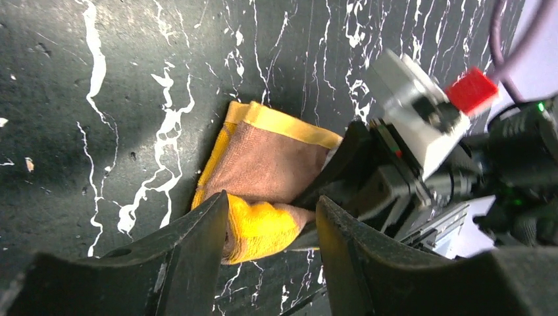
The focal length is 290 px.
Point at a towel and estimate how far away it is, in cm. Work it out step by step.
Pixel: (272, 148)
Edge pixels: (231, 264), (289, 116)
Size in the image = √((289 - 231)² + (264 - 116)²) = 159 px
True size ≈ 11.4 cm
Depth = focal length · true size / size in the image = 290 · 11.4 / 159 = 20.8 cm
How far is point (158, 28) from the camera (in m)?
0.17
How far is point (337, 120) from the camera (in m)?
0.30
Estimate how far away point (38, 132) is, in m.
0.15
